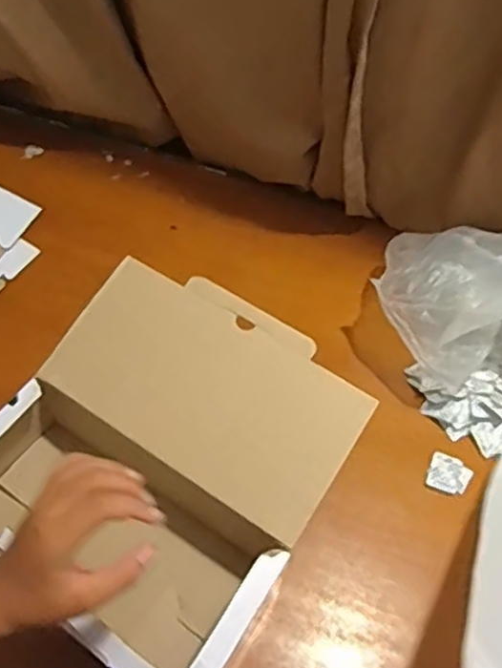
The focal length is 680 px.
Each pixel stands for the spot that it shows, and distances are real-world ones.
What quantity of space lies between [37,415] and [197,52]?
0.43 metres

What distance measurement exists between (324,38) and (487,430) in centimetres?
43.1

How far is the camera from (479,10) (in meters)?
0.60

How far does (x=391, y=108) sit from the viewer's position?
0.71 metres

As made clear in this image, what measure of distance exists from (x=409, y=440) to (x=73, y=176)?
0.55m

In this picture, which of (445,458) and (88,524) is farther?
(445,458)

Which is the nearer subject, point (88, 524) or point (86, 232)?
point (88, 524)

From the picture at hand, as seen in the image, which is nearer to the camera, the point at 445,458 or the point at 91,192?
the point at 445,458

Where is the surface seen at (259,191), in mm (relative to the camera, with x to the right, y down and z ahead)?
(11, -194, 917)

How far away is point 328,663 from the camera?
0.59 metres

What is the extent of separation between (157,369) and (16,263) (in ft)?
0.94

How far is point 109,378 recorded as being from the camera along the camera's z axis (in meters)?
0.63

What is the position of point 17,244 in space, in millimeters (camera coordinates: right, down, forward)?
(-286, -109, 816)

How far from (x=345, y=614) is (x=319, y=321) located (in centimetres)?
31.8

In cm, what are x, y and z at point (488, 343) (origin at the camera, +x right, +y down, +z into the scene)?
(24.5, 0.9, 71.8)

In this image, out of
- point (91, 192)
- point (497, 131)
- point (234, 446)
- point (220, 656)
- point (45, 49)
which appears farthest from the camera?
point (91, 192)

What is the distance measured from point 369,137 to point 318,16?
0.15m

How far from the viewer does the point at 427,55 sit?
0.65m

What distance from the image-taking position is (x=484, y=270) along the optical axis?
69.2cm

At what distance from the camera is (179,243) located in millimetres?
852

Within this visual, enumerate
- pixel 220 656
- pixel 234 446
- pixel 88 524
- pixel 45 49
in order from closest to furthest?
1. pixel 88 524
2. pixel 220 656
3. pixel 234 446
4. pixel 45 49

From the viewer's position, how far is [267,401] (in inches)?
24.05

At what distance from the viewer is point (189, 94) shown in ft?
2.65
